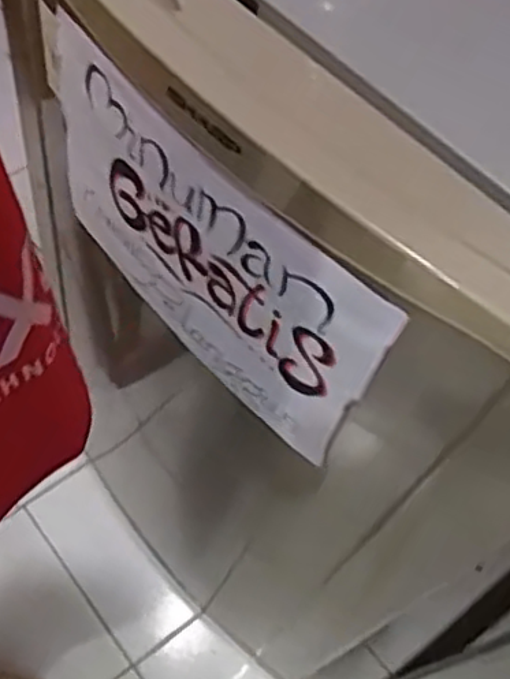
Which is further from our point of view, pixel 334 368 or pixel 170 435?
pixel 170 435

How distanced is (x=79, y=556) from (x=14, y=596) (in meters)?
0.115

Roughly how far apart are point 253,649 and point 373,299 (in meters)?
0.878

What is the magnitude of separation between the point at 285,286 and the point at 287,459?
0.809m

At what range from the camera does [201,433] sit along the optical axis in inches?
50.20

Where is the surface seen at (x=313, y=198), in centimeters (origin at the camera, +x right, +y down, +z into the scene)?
(2.7, -6.8, 40.6)

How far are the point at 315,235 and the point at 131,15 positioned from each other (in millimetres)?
159

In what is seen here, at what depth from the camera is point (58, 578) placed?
1189 mm

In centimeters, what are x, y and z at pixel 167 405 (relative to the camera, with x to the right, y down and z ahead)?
(-14.2, 10.5, 128.7)

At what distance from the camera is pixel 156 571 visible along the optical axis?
1.219 m

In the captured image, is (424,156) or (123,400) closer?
(424,156)

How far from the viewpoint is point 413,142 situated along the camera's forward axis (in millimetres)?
428

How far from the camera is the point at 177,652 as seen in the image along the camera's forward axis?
1.169 m

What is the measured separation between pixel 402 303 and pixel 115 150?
236 mm

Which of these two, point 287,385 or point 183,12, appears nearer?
point 183,12

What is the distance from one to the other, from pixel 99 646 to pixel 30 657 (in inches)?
4.01

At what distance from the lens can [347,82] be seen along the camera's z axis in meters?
0.447

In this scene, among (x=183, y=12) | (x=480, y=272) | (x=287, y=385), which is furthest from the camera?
(x=287, y=385)

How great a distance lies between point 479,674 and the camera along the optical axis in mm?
1171

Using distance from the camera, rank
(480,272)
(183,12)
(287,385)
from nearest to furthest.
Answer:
1. (480,272)
2. (183,12)
3. (287,385)

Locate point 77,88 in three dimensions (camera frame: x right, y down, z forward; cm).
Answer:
(-12.1, -17.1, 54.0)

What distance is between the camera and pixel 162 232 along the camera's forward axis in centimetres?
55.0

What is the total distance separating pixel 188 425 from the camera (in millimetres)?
1282
